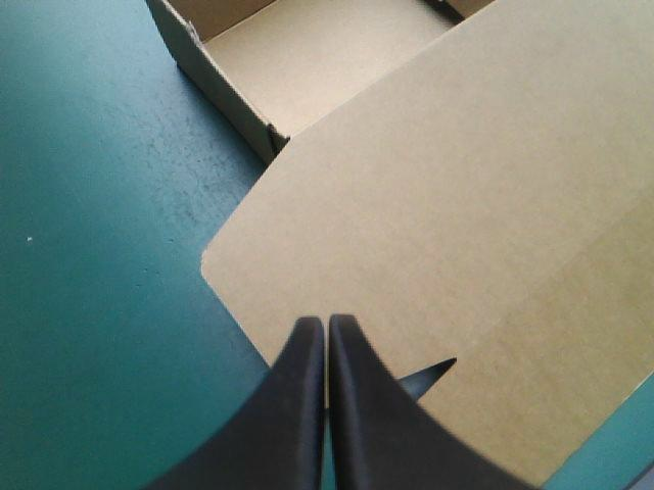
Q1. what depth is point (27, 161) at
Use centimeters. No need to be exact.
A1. Roughly 45 cm from the viewpoint.

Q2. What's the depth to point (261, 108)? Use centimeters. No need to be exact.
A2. Depth: 46 cm.

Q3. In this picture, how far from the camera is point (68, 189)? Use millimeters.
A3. That's 438 mm.

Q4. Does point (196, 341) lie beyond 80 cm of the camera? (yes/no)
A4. No.

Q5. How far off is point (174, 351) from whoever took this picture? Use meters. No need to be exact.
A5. Roughly 0.38 m.

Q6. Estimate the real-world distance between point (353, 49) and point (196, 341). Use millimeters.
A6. Approximately 301 mm.

